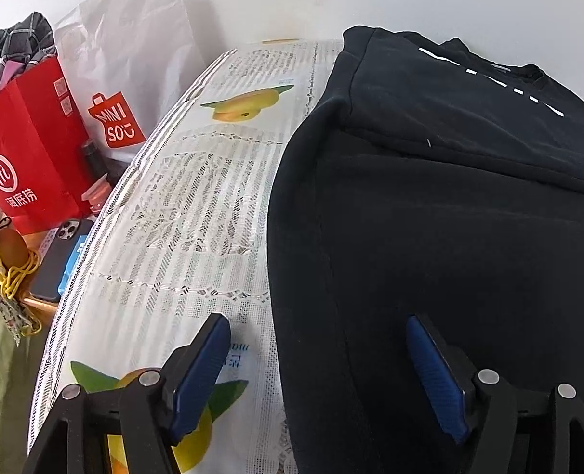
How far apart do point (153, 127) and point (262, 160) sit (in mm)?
323

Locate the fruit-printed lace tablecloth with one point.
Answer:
(188, 215)

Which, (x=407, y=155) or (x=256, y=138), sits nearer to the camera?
(x=407, y=155)

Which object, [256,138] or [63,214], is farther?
[63,214]

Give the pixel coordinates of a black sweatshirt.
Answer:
(491, 244)

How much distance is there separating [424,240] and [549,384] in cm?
9.6

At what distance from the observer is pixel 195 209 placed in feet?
0.576

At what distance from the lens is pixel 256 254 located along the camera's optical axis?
152 millimetres

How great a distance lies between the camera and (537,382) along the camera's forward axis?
83mm

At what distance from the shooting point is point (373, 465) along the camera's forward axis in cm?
7.6

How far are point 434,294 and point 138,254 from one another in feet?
0.517

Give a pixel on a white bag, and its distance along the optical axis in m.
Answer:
[139,52], 0.334 m

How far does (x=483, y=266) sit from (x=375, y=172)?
8.1 centimetres

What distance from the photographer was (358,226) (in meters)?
0.143

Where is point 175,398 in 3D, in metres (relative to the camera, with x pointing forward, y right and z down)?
(0.066, -0.032, 0.042)

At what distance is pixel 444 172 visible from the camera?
16.5 centimetres

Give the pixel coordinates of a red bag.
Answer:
(24, 153)

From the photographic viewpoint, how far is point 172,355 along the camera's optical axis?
8.4 centimetres

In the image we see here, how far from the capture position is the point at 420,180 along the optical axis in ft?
0.528

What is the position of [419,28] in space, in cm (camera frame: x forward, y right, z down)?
(37.2, 20.6, -35.4)

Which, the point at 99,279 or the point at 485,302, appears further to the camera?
the point at 99,279
